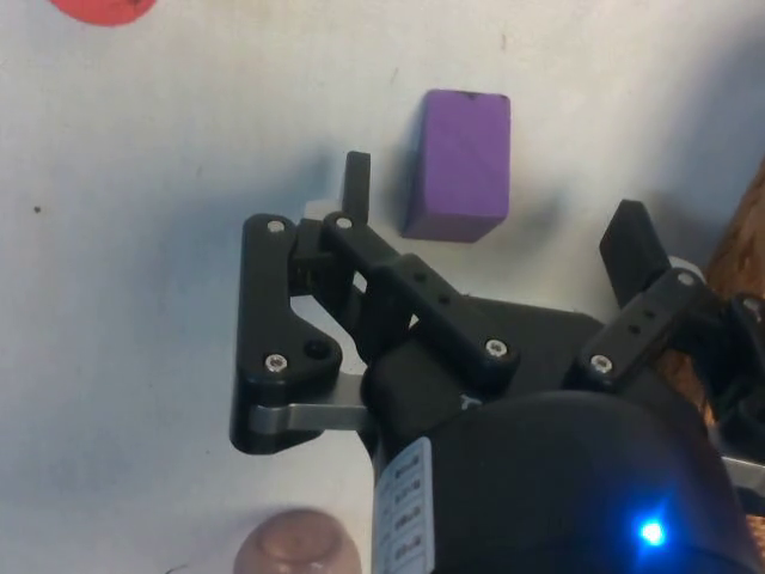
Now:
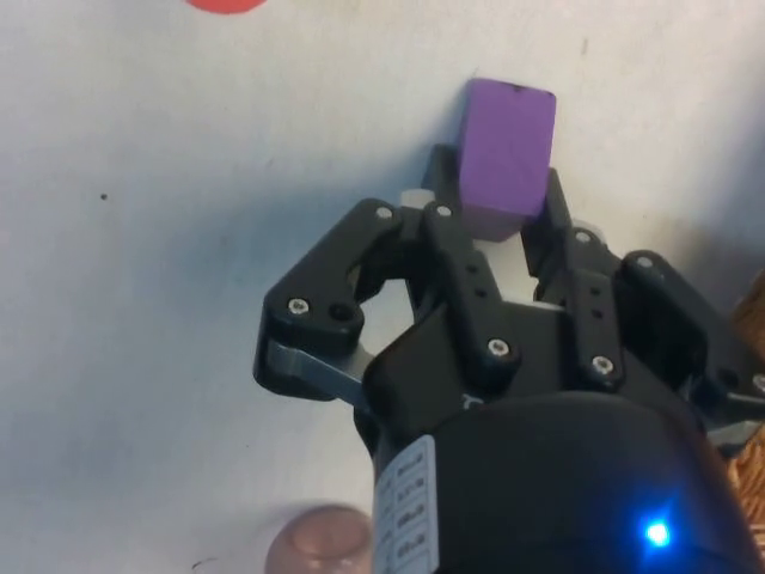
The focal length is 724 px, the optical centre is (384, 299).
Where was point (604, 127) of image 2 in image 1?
[532, 121]
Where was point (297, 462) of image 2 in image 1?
[259, 467]
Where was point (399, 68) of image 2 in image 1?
[320, 70]
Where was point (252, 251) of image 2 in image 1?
[192, 258]
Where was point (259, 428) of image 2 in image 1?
[218, 435]
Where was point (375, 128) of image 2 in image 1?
[302, 131]
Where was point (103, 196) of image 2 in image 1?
[36, 209]
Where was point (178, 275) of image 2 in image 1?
[120, 285]
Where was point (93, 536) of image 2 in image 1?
[63, 547]
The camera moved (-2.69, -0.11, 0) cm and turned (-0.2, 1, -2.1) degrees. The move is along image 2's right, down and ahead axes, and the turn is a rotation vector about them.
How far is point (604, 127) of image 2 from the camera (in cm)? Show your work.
In image 1: (532, 121)
Lens distortion: small
Corrected for the turn = (532, 121) rotated by (0.2, -1, 2.1) degrees = (525, 124)
Parallax in x = 525 - 604 = -79 px
Pixels from centre = 525 - 384 = 141 px
Depth = (focal length × move right - pixels from centre × move ahead) / parallax = (724 × (-2.69) - 141 × 0) / (-79) = (-1947.56 - 0) / (-79) = -1947.56 / (-79) = 24.7 cm
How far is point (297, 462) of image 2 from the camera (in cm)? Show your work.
In image 1: (259, 467)
Lens distortion: small
Corrected for the turn = (259, 467) rotated by (0.2, -1, 2.1) degrees = (240, 460)
Parallax in x = 240 - 297 = -57 px
Pixels from centre = 240 - 384 = -144 px
Depth = (focal length × move right - pixels from centre × move ahead) / parallax = (724 × (-2.69) - (-144) × 0) / (-57) = (-1947.56 - 0) / (-57) = -1947.56 / (-57) = 34.2 cm
